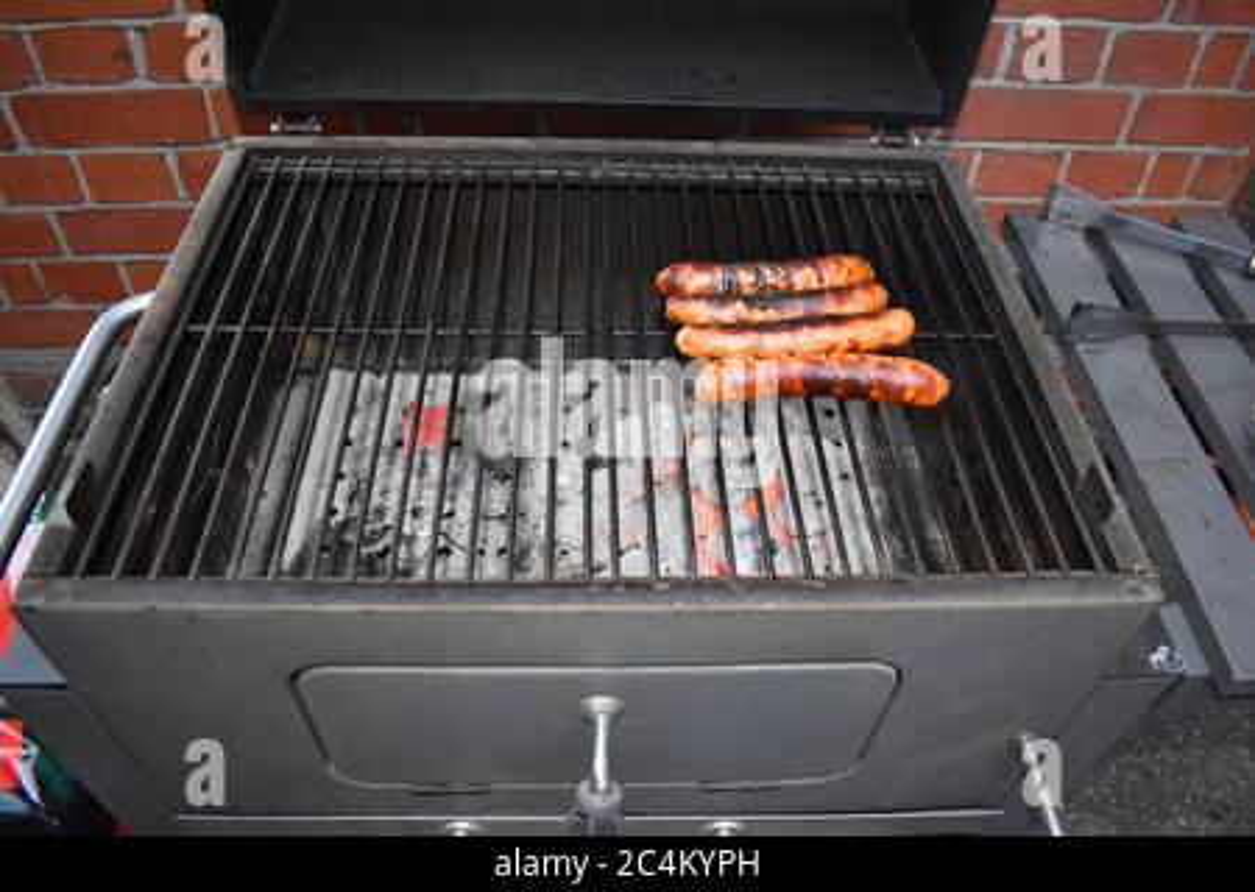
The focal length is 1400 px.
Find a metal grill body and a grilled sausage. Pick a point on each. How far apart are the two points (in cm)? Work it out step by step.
Metal grill body: at (573, 558), depth: about 83.3 cm
Grilled sausage: at (824, 380), depth: about 81.7 cm
Gap in the image plane: about 18.1 cm
Depth gap = 83.3 - 81.7 = 1.6 cm
Distance = sqrt(gap in the image plane^2 + depth gap^2) = sqrt(18.1^2 + 1.6^2) = 18.2 cm
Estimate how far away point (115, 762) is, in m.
0.78
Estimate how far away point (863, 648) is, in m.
0.71
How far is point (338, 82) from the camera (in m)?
0.94
